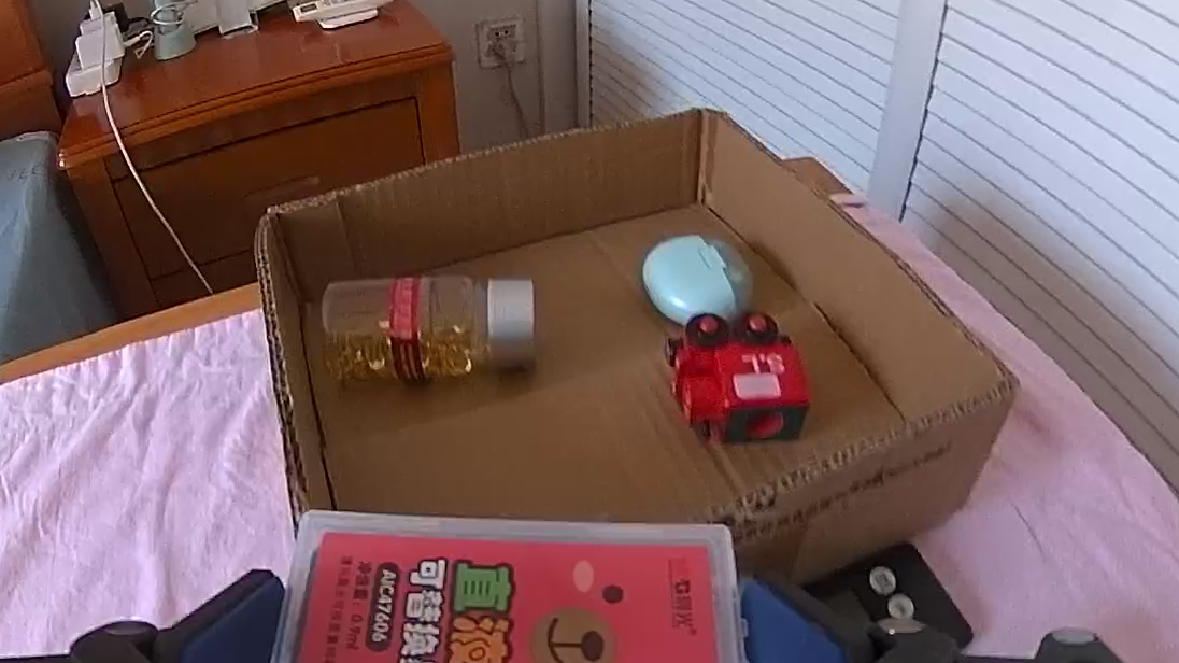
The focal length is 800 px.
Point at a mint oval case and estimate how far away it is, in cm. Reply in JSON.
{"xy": [695, 280], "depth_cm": 36.3}
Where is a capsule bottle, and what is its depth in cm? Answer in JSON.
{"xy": [428, 339], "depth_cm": 33.2}
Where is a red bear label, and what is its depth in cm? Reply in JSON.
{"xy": [514, 648], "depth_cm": 13.3}
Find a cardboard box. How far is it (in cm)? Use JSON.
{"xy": [881, 467], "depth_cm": 23.8}
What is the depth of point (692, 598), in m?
0.139
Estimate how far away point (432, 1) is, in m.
1.201
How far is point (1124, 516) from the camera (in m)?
0.284
